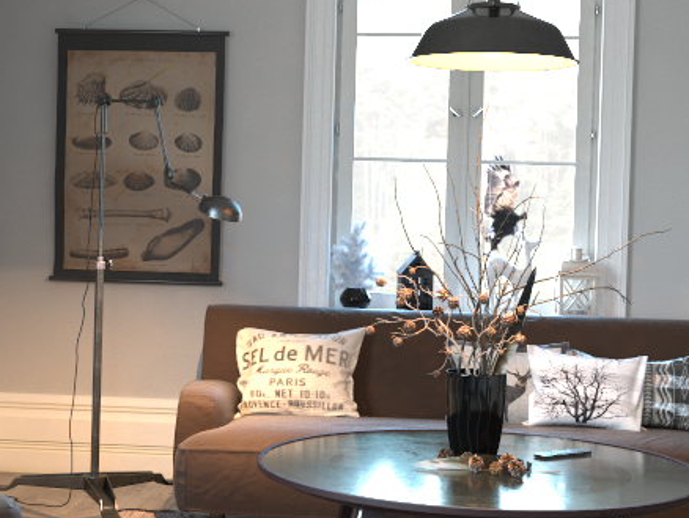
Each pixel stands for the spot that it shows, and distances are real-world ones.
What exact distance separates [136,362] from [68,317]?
1.22 ft

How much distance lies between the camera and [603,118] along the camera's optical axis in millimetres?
6124

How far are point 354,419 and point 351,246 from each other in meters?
1.07

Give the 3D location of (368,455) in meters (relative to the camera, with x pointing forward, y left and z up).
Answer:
(4.20, -0.07, -0.59)

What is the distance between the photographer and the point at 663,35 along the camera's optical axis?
6.11m

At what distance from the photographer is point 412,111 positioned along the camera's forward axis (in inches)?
245

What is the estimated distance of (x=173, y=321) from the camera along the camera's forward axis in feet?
20.6

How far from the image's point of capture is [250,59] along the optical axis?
622cm

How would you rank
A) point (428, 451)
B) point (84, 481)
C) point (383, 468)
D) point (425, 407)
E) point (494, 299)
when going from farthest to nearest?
1. point (494, 299)
2. point (425, 407)
3. point (84, 481)
4. point (428, 451)
5. point (383, 468)

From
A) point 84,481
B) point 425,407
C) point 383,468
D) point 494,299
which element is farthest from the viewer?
point 494,299

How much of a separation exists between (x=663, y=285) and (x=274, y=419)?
197cm

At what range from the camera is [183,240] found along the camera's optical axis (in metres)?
6.23

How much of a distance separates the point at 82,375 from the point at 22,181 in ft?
3.02

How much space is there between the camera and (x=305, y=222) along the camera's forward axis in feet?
20.3

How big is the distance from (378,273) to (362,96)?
80 centimetres

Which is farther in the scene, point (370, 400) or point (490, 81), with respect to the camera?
point (490, 81)

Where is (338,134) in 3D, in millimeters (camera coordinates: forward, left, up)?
(6264, 26, 559)

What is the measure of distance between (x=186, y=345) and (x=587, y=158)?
1.97m

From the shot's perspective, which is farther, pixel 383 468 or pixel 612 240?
pixel 612 240

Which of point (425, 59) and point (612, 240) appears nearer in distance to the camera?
point (425, 59)

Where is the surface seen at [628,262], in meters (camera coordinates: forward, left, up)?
(6.15, -1.24, -0.01)

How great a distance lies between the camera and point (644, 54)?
6114 mm

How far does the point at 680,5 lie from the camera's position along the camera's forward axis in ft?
20.0
